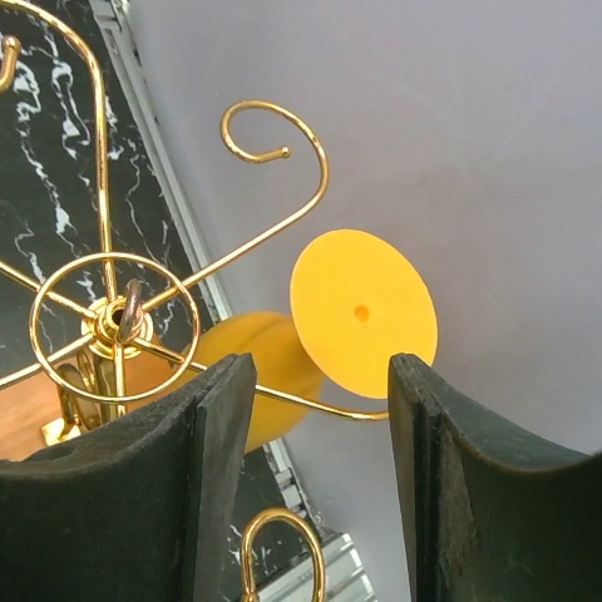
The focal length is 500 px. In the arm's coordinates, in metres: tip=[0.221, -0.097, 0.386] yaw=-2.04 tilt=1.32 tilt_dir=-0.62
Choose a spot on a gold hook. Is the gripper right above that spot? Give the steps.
Gold hook: pixel (246, 105)
Where the gripper would land: (116, 464)
Offset right in the picture ~ -0.016 m (as if seen from straight overhead; perspective puts the point's pixel right of the landing spot)
Offset up in the picture ~ 0.125 m
Picture right, in the arm's axes = (cos(yaw), sin(yaw)) = (cos(-2.04), sin(-2.04)) = (-0.452, -0.892)
Picture up, in the arm's axes = (-sin(yaw), cos(yaw)) = (0.892, -0.452)
Move = offset right * picture right + offset up * picture up = -0.016 * (-0.452, -0.892) + 0.125 * (0.892, -0.452) = (0.119, -0.042) m
Target = tip + move = (0.221, -0.097) + (0.119, -0.042) = (0.340, -0.139) m
Distance to move = sqrt(0.119**2 + (-0.042)**2) = 0.126 m
Lined up (within 0.02 m)? 0.126 >= 0.02, so no
